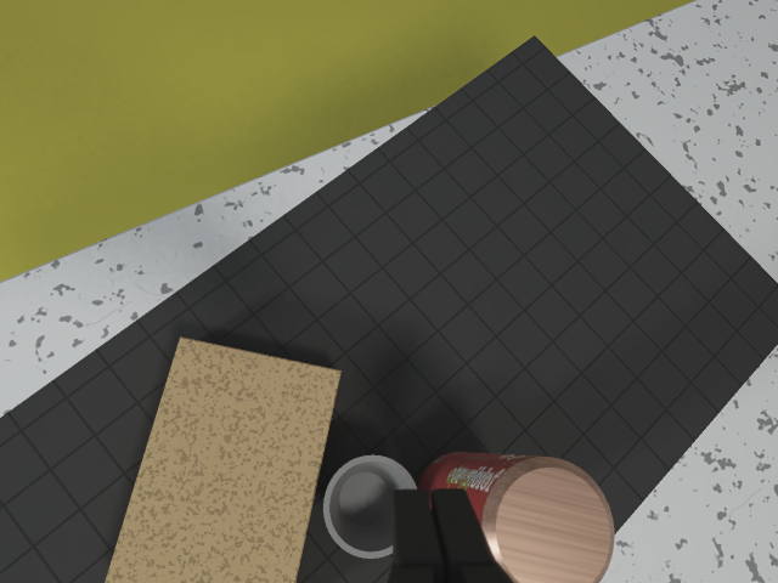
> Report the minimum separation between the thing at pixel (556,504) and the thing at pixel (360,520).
0.006 m
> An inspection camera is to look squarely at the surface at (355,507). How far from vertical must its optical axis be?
0 deg
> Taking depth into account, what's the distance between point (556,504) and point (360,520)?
0.143 m
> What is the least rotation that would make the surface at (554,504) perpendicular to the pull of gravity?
0 deg
